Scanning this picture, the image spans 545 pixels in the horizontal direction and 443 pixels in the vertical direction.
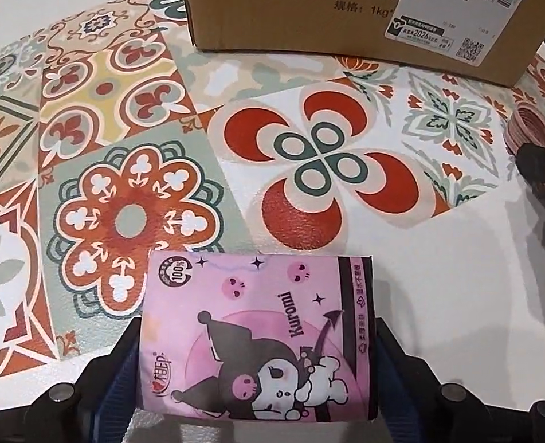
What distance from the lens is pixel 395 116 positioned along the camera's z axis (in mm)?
181

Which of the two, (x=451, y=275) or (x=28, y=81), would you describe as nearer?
(x=451, y=275)

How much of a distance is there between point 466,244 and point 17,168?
235 millimetres

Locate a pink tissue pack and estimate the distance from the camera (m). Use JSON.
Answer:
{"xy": [254, 336], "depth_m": 0.096}

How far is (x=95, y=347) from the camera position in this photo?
0.118m

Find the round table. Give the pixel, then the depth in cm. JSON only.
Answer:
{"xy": [461, 244], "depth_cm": 14.5}

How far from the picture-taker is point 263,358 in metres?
0.092

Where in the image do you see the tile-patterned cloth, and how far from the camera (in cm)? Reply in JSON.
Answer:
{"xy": [31, 129], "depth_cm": 17.1}

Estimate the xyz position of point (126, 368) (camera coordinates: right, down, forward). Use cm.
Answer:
(-4.0, 4.0, 8.5)

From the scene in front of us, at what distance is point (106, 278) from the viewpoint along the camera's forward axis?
131mm

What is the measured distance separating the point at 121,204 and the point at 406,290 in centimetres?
12.8

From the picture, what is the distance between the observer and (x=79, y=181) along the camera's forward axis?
0.153m

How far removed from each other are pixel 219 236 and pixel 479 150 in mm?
152

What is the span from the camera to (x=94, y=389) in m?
0.072

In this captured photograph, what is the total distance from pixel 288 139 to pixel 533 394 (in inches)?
6.68

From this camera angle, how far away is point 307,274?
105 millimetres

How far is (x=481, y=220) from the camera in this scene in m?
0.152

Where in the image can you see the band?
[531, 123]

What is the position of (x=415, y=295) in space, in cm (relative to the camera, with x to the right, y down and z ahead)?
(5.8, 3.0, 13.3)

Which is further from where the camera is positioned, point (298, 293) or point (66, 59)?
point (66, 59)

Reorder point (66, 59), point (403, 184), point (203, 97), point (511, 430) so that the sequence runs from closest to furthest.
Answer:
point (511, 430), point (403, 184), point (203, 97), point (66, 59)
